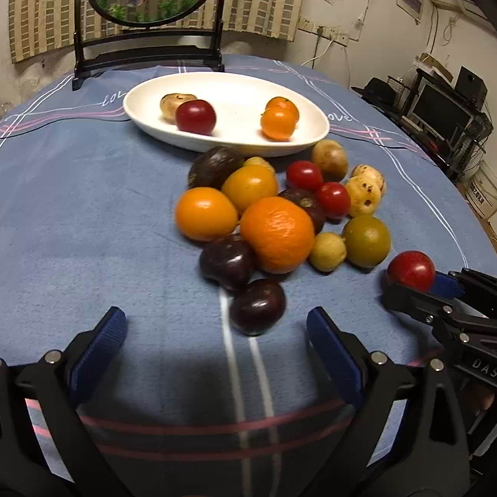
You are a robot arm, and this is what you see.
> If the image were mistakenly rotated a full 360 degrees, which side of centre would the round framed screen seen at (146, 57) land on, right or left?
left
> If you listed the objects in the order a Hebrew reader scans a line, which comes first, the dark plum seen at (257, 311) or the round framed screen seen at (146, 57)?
the dark plum
